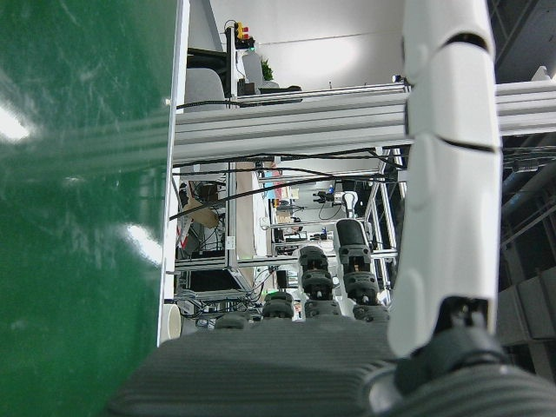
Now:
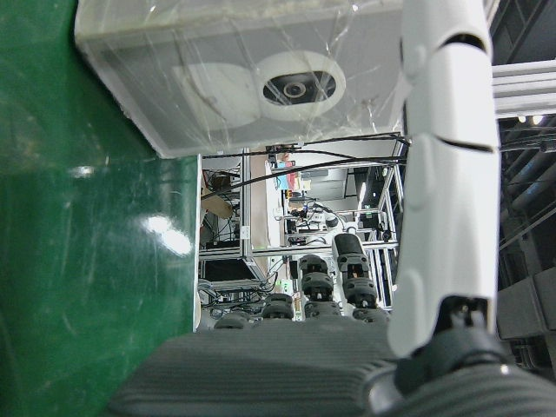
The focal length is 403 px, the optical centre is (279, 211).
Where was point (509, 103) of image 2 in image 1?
hidden
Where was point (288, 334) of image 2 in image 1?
on the gripper
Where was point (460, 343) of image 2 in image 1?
on the gripper
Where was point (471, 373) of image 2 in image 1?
on the gripper
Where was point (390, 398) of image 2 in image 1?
on the gripper
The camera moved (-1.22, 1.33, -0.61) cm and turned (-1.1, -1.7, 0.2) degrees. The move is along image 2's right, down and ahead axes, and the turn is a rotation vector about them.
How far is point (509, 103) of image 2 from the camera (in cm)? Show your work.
In image 1: hidden, so can't triangulate
Estimated depth: about 47.2 cm
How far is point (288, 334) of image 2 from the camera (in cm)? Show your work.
In image 1: it moves with the camera, so can't triangulate
Estimated depth: about 9.9 cm
